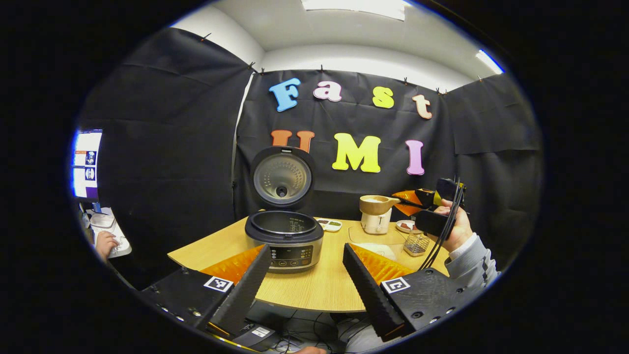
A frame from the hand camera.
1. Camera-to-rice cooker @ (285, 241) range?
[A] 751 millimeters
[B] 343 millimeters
B
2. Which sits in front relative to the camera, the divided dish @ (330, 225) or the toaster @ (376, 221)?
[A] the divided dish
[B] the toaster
B
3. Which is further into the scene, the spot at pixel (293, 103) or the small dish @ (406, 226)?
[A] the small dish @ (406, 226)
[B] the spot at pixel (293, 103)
B
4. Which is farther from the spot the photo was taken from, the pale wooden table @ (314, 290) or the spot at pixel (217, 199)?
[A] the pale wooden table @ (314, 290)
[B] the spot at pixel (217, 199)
B
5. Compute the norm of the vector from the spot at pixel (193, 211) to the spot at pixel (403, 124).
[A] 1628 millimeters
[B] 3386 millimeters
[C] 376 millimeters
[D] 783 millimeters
A
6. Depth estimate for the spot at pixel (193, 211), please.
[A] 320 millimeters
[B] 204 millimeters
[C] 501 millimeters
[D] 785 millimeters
D
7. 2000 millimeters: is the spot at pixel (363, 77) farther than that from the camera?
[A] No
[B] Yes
A
